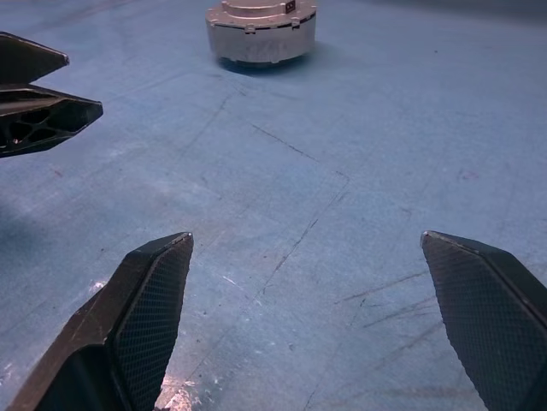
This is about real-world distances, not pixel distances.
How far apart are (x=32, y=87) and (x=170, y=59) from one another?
0.204 meters

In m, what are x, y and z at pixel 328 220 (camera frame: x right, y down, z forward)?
(0.029, 0.007, 0.165)

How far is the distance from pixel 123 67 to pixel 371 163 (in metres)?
0.248

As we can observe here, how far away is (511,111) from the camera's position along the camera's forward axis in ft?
0.788

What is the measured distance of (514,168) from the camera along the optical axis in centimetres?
19.2

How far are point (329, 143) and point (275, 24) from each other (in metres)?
0.120

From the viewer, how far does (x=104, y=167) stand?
0.201 metres

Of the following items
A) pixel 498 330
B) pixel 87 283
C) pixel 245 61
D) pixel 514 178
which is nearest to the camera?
pixel 498 330

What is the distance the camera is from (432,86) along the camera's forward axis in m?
0.273

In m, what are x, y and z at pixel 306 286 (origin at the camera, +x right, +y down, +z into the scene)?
(0.015, 0.032, 0.139)

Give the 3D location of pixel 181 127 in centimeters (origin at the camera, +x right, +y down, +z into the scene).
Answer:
(-6.1, -5.5, 23.5)

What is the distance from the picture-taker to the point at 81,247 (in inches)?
6.18

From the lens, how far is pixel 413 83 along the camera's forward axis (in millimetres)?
278

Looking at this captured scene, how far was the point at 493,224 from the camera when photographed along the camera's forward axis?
0.522ft

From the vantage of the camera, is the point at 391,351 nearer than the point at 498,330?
No

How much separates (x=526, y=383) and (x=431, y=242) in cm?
4.1

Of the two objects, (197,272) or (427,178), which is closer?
(197,272)

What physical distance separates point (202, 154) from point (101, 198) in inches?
2.50

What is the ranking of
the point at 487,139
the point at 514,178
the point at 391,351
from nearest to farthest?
the point at 391,351 → the point at 514,178 → the point at 487,139

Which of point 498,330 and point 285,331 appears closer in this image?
point 498,330

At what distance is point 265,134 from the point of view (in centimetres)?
22.8

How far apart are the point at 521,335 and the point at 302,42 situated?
276 mm

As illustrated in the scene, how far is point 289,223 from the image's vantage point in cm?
16.4
